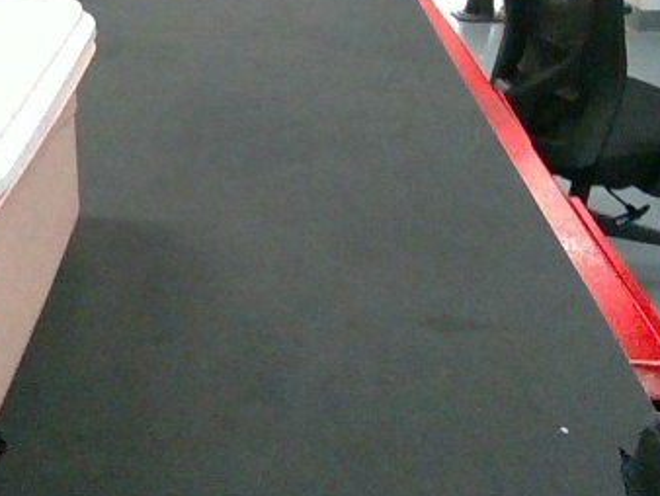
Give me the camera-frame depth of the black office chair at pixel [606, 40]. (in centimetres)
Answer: 163.3 cm
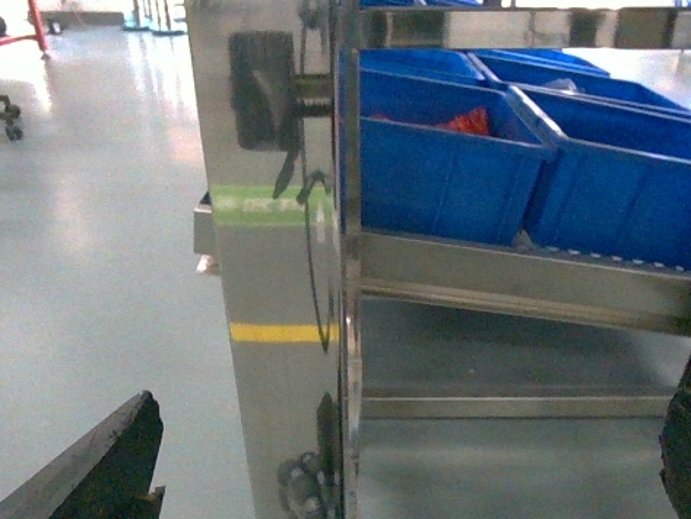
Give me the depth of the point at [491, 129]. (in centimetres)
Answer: 110.1 cm
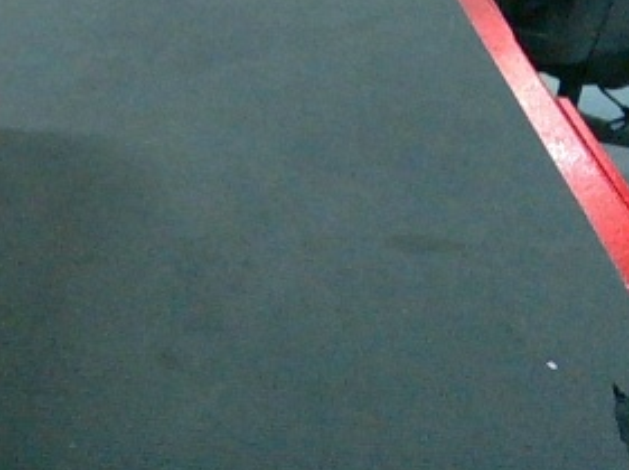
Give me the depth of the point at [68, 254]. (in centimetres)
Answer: 47.2 cm
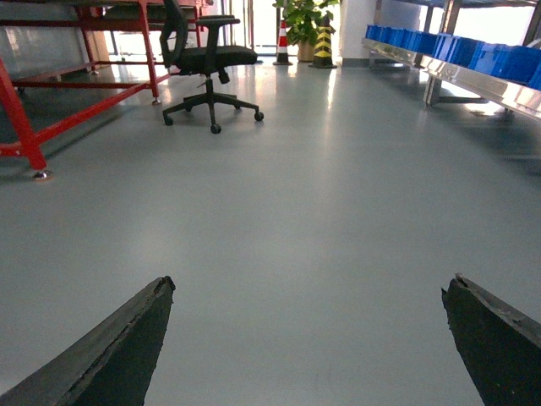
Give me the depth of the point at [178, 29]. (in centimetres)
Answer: 188.2 cm
